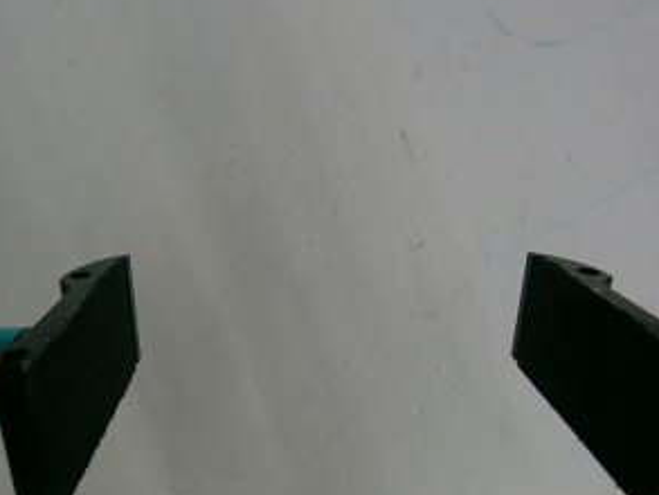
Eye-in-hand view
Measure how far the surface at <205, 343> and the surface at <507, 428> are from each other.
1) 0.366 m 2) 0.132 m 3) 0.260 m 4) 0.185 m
2
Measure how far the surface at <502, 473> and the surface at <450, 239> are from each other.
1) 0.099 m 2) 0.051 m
1
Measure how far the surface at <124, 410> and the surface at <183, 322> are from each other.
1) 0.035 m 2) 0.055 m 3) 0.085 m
1
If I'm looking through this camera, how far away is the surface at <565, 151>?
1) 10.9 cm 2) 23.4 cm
2
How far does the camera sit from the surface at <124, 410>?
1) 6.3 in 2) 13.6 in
1
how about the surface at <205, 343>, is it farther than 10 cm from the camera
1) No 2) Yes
2
